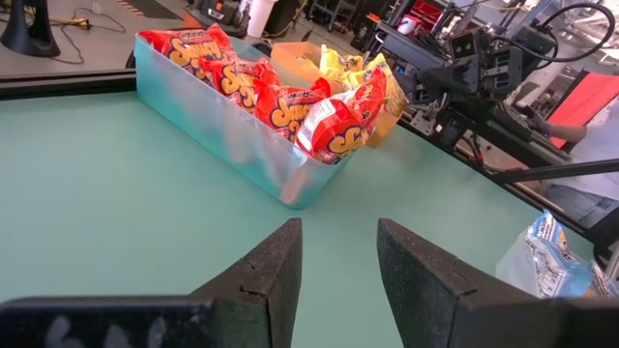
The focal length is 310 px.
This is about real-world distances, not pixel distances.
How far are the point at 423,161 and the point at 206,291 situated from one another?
597 mm

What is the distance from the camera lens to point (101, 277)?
198 mm

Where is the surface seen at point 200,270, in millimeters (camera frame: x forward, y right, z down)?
(232, -83, 69)

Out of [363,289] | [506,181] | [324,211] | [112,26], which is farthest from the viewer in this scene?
[112,26]

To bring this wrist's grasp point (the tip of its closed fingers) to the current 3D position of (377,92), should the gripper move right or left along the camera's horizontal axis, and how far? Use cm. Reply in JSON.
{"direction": "right", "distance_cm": 5.7}

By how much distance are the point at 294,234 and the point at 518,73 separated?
502 mm

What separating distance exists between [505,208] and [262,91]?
530mm

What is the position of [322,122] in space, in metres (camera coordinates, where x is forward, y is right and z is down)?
(0.272, 0.009, -0.048)

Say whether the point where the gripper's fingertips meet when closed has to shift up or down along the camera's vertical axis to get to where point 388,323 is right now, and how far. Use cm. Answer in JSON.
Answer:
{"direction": "down", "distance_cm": 10.6}

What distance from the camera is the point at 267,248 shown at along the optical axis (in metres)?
0.080

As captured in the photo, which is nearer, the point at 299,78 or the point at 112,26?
the point at 299,78

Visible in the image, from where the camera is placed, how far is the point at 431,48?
108.6 cm

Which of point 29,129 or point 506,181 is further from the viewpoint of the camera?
point 506,181

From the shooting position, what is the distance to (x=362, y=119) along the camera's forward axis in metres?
0.288

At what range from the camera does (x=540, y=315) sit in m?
0.040

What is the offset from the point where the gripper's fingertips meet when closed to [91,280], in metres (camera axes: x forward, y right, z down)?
(0.085, -0.149, 0.046)

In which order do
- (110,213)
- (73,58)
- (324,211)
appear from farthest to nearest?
1. (73,58)
2. (324,211)
3. (110,213)

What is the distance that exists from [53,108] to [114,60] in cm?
230.4

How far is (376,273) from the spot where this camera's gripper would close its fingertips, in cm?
22.0

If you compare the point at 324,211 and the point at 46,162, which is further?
the point at 324,211

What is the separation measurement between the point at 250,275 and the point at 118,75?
1.269ft

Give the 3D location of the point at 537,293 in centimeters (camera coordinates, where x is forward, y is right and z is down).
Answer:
(29.2, 21.2, 10.9)

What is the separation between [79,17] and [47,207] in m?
3.024

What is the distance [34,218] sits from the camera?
209mm

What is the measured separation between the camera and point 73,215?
0.223m

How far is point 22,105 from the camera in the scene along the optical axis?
0.924 ft

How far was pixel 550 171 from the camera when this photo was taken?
0.628 m
